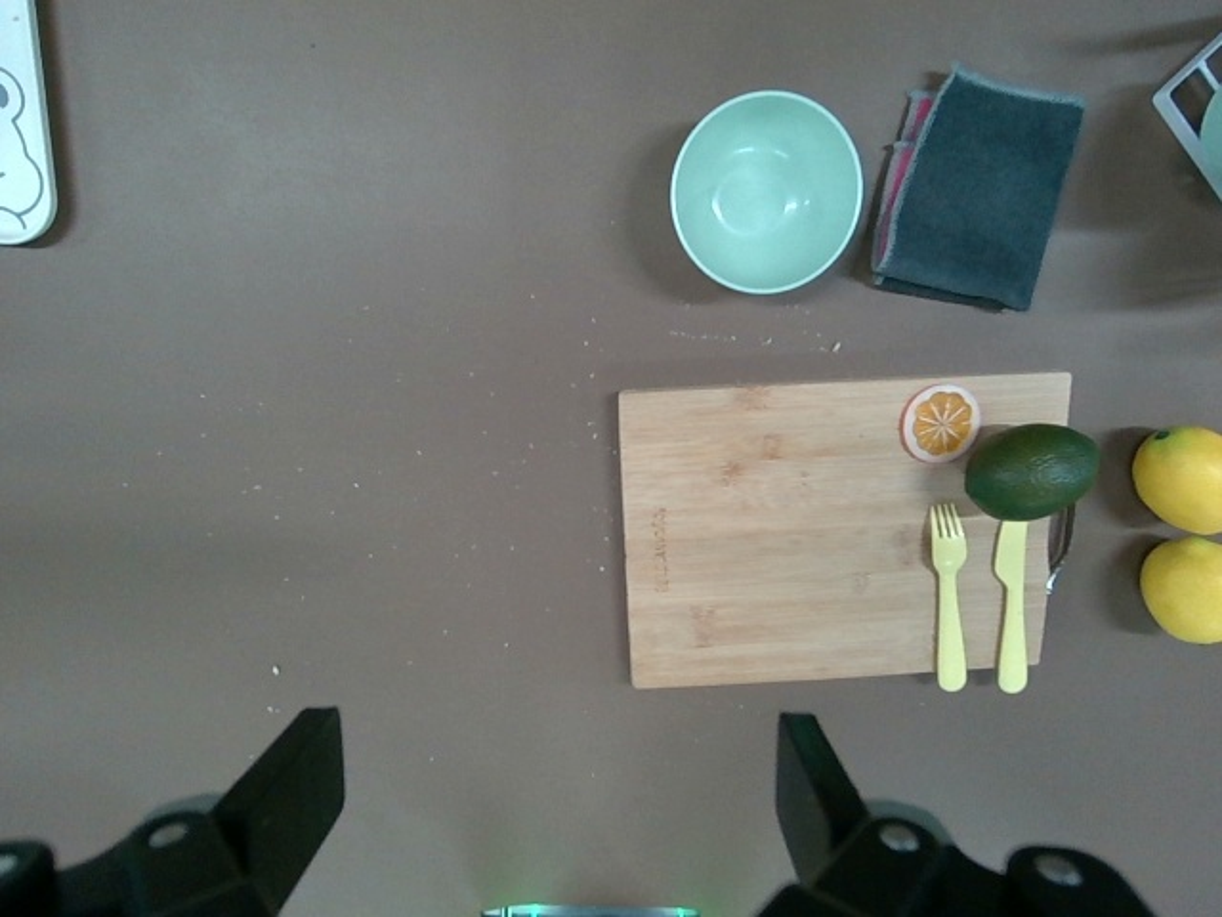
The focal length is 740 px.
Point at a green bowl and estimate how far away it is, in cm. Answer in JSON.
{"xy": [766, 190], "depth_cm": 49.7}
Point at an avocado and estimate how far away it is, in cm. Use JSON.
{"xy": [1032, 472], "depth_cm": 48.7}
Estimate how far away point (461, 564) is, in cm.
57.4
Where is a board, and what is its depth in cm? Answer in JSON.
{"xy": [802, 537], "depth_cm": 55.9}
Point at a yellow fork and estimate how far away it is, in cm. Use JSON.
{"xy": [949, 593], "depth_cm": 56.6}
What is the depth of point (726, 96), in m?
0.494
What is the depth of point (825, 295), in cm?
52.7
